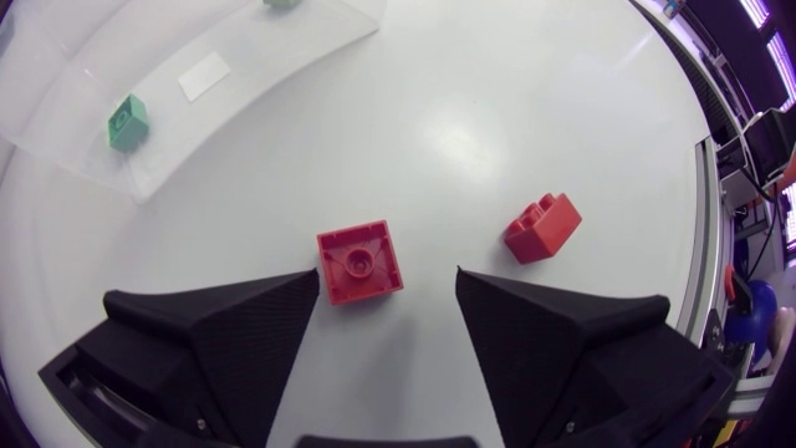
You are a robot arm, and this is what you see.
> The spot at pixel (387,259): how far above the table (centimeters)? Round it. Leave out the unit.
2
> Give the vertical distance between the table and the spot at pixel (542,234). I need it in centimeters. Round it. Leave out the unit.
3
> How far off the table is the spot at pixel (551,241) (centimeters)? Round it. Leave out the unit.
3
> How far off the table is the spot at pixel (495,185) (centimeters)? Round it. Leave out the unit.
0
